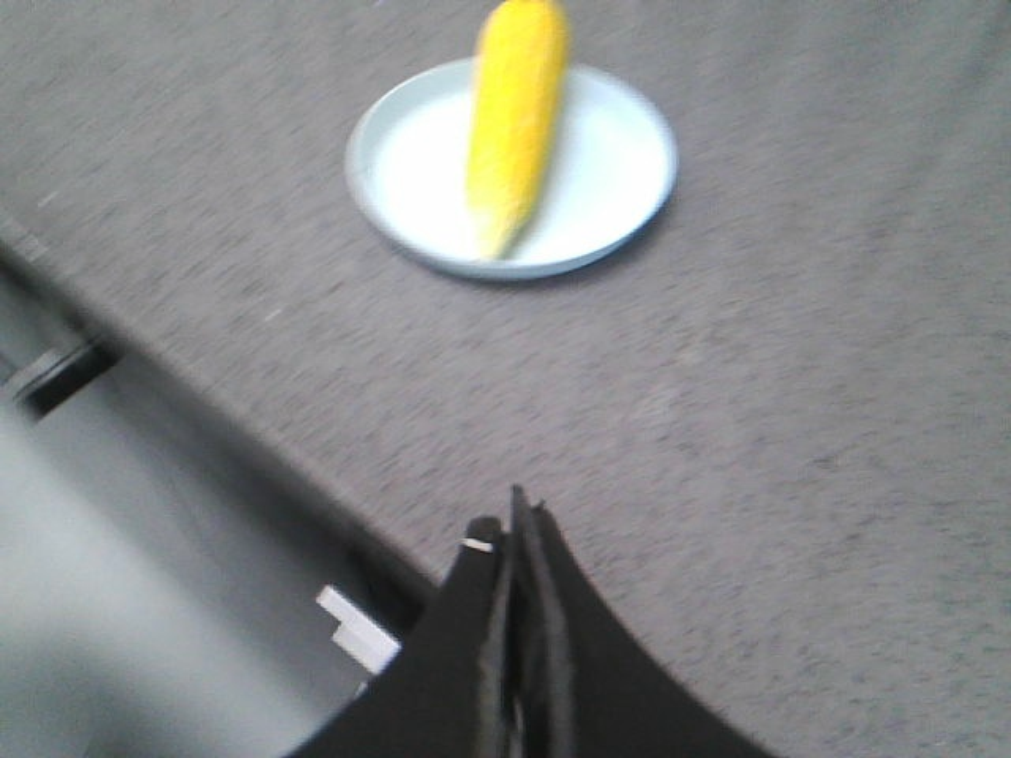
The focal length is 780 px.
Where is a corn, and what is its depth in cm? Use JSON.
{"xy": [525, 35], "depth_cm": 45.3}
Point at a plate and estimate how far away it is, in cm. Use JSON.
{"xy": [612, 169], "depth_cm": 47.1}
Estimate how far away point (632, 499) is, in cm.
34.0
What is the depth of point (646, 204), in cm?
43.3
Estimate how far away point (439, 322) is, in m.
0.40
